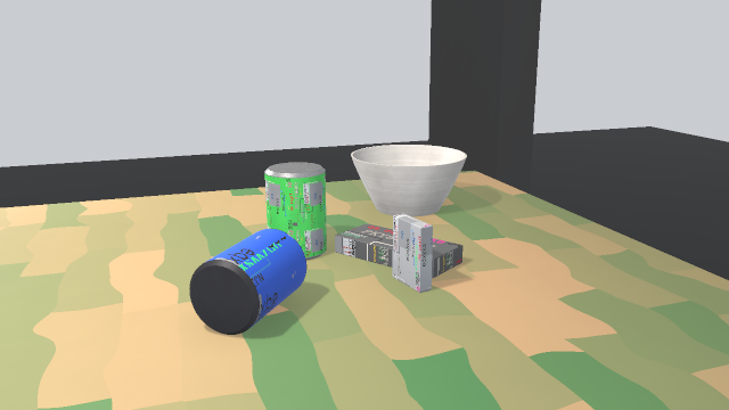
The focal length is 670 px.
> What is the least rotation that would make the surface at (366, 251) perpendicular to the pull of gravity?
~90 deg.
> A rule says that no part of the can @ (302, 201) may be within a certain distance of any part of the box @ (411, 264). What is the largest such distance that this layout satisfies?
~10.9 cm.
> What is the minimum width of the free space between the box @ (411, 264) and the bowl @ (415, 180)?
~20.1 cm.
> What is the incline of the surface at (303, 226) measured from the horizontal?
~90 deg.
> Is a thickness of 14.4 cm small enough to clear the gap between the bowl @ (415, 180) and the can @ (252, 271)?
Yes.
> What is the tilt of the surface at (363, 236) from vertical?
~88 deg.
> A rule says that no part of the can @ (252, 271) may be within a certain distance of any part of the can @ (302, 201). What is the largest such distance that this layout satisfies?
~9.1 cm.
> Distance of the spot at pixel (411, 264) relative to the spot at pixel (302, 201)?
~16.0 cm.
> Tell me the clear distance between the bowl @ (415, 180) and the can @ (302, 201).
~13.2 cm.
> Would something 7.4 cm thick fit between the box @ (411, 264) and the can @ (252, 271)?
Yes.
